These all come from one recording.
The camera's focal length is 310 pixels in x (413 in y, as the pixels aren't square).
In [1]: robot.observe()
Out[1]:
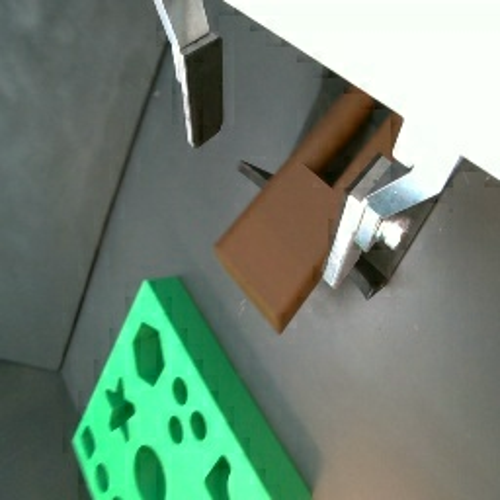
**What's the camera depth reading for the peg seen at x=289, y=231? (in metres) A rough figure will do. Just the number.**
0.20

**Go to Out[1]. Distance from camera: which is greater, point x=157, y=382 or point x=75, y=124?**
point x=75, y=124

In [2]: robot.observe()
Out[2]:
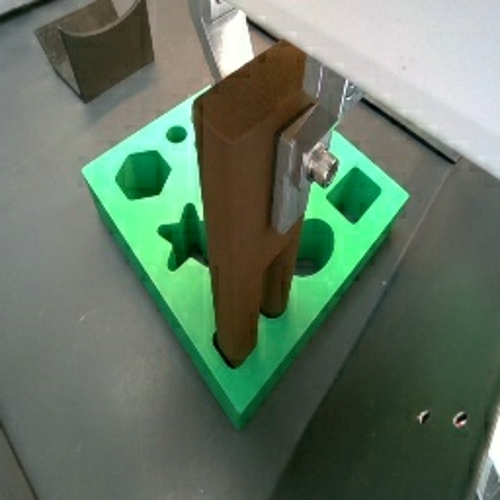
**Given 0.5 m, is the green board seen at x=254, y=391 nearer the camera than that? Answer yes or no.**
yes

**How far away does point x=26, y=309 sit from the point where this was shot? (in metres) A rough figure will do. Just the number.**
0.28

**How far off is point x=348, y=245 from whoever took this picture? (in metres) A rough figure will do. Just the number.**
0.27

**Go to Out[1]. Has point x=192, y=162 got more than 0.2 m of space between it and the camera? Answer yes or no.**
yes

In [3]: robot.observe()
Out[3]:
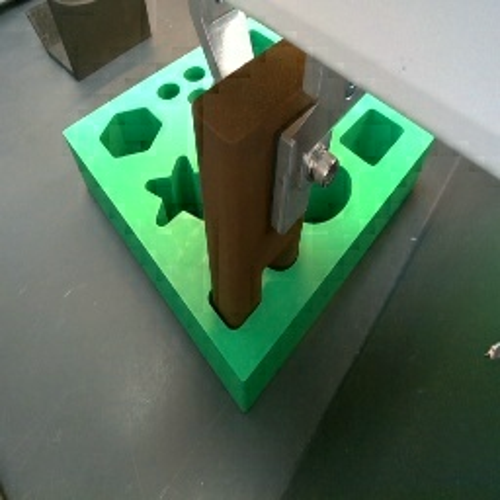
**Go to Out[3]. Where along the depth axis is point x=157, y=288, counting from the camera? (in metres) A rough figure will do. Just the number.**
0.24

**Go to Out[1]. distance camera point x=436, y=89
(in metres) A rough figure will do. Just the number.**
0.06

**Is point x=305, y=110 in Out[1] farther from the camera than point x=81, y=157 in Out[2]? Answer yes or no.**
no

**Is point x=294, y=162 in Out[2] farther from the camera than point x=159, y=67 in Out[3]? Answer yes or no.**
no

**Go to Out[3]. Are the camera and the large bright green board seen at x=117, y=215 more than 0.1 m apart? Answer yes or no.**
yes

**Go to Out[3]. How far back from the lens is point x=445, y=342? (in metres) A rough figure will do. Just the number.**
0.22

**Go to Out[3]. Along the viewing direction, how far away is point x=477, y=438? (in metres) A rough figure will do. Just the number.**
0.19

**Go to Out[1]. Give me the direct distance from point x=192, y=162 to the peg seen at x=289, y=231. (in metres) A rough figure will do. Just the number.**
0.20

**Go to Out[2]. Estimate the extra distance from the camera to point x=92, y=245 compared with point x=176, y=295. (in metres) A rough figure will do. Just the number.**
0.08

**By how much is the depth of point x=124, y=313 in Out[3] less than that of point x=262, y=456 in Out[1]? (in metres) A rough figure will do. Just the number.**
0.04

